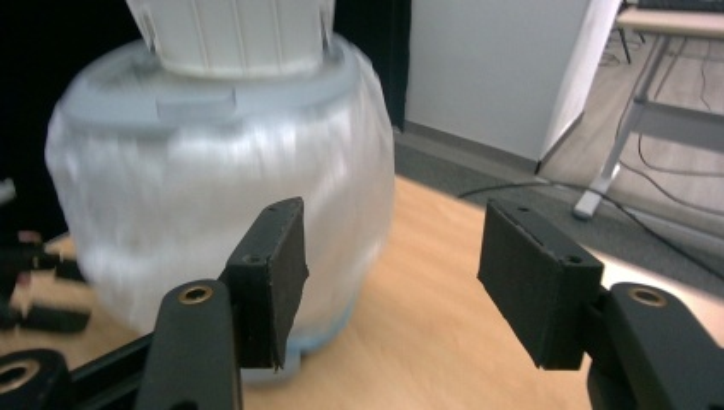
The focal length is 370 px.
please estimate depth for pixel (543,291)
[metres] About 0.077 m.
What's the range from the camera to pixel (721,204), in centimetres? About 155.7 cm.
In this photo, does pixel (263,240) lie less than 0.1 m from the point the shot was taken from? Yes.
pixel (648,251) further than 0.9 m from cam Yes.
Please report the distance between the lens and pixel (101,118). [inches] About 7.5 in.
